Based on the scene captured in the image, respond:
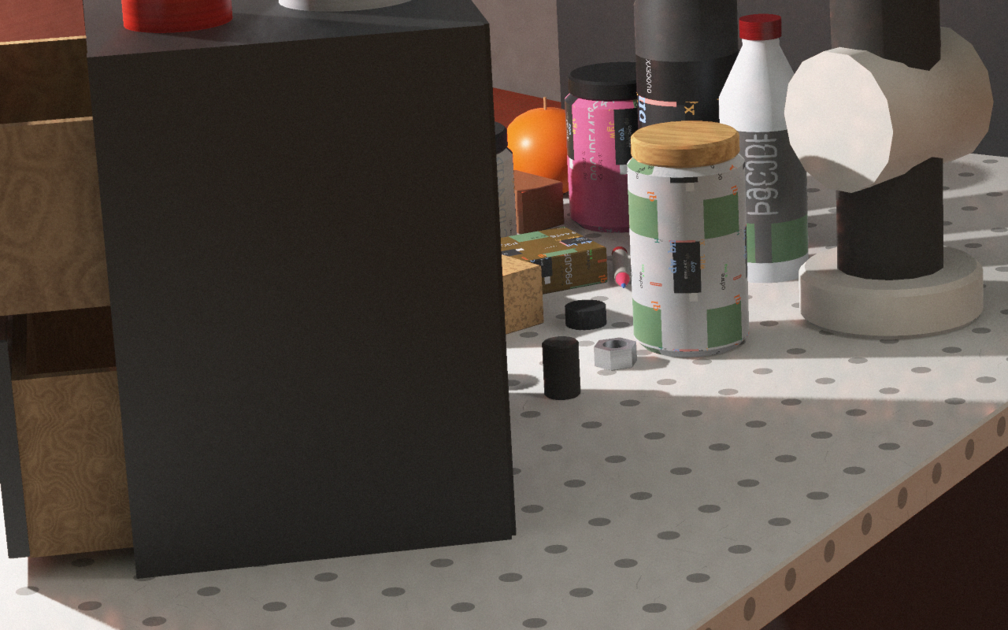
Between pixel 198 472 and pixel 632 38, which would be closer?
pixel 198 472

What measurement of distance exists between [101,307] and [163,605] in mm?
296

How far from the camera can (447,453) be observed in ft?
5.296

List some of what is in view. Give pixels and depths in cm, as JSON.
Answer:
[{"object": "bottle", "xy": [767, 153], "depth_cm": 205.3}, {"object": "nut", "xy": [615, 353], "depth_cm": 190.9}]

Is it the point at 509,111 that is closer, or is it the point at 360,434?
the point at 360,434

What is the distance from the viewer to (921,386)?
1.850 metres

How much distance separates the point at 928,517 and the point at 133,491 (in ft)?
3.604

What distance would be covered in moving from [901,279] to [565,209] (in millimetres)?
414

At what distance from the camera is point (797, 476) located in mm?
1707

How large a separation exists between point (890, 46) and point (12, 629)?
2.358 ft

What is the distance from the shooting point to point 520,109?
6.068 meters

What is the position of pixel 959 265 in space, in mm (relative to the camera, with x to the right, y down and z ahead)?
(311, -34, 1979)

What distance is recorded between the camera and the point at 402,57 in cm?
154.5

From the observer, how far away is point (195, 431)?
1.588 m

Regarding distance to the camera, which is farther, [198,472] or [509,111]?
[509,111]

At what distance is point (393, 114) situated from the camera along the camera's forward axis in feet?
5.097

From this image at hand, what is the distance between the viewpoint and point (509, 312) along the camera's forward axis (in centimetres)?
199.4

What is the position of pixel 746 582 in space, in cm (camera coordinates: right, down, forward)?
(13.0, 14.4, 155.9)
